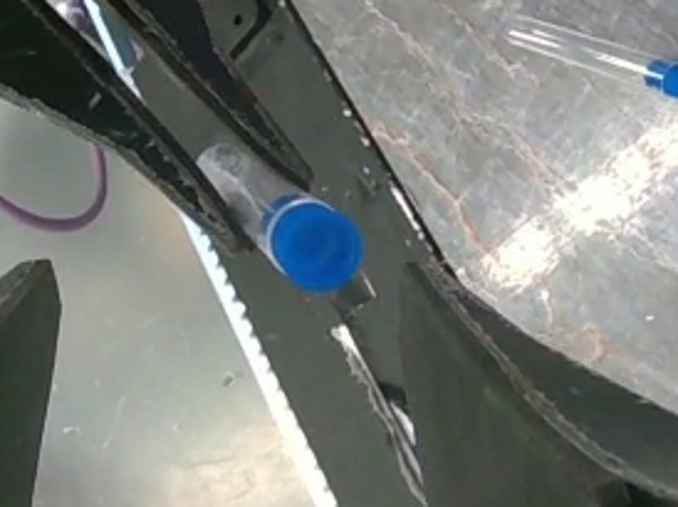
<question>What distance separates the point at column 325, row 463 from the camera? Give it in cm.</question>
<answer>about 49 centimetres</answer>
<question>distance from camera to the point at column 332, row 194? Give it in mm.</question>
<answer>about 487 millimetres</answer>
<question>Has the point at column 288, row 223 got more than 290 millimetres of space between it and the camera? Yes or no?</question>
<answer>no</answer>
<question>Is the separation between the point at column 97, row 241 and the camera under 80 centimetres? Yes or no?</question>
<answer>yes</answer>
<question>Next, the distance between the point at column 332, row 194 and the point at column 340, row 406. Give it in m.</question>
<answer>about 0.10 metres</answer>
